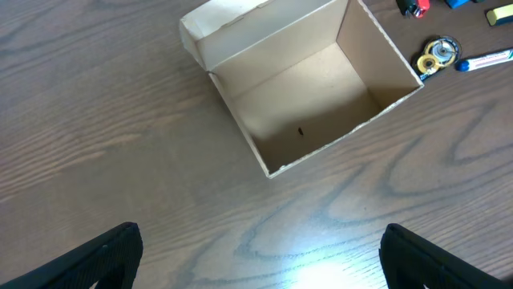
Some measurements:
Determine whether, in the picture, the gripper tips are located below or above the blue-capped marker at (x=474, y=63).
Below.
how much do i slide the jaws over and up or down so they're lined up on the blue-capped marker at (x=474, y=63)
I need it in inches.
Right 11.6 inches / up 0.7 inches.
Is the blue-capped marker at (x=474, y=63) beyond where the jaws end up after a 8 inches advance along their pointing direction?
Yes.
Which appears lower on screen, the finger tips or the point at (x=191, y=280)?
The point at (x=191, y=280).
